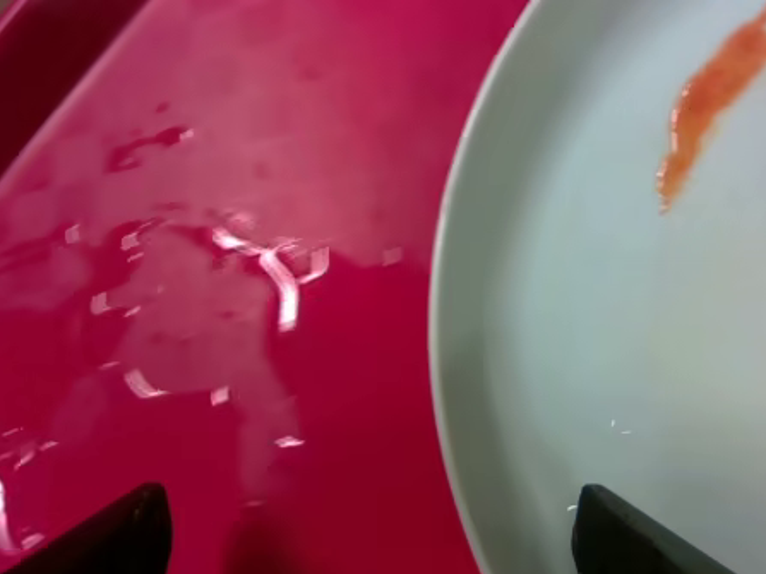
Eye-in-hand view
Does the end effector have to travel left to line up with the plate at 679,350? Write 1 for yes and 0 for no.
0
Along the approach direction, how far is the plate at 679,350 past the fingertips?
23 mm
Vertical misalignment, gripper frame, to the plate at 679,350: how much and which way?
19 mm up
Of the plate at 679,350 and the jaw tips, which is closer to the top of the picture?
the plate at 679,350
